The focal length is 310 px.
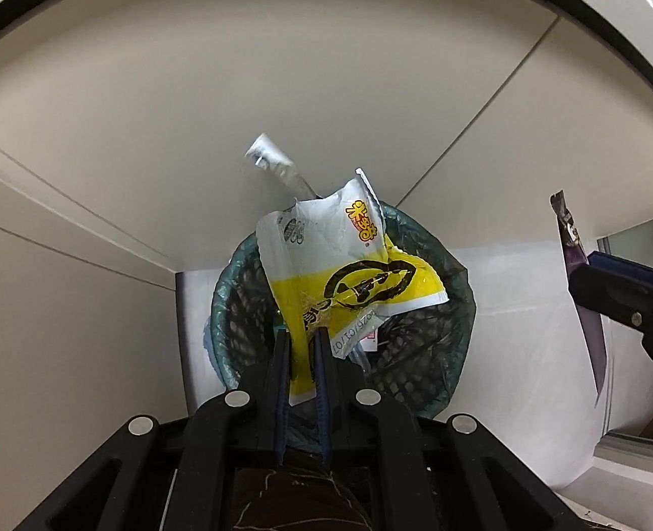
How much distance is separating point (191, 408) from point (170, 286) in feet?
1.083

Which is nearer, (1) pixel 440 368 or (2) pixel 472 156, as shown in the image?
(2) pixel 472 156

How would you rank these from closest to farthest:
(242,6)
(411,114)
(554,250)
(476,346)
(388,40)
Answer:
(242,6) < (388,40) < (411,114) < (476,346) < (554,250)

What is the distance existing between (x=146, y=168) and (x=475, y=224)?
1.765 feet

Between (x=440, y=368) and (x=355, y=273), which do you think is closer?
(x=355, y=273)

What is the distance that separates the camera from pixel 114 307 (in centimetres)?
39.3

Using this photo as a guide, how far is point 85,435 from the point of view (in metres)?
0.255

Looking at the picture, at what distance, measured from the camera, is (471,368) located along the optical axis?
2.723ft

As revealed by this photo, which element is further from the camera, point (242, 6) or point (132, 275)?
point (132, 275)

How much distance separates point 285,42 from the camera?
0.132 metres

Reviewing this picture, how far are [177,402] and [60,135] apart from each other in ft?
2.055

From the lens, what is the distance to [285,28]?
0.122 m

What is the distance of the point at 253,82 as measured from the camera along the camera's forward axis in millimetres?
160

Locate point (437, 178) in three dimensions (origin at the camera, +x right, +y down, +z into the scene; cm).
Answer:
(12.7, -9.8, 32.7)

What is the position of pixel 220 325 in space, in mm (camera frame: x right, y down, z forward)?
(-104, 60, 292)

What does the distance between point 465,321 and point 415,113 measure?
228mm

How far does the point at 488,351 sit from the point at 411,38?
3.059 ft

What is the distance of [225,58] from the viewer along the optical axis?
0.135 m

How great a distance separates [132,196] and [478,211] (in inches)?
19.20

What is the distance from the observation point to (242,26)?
11.6 cm

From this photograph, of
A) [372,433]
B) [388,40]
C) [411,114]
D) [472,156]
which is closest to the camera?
[372,433]

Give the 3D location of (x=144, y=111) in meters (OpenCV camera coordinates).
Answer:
(-0.116, -0.102, 0.159)

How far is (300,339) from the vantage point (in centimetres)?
11.6
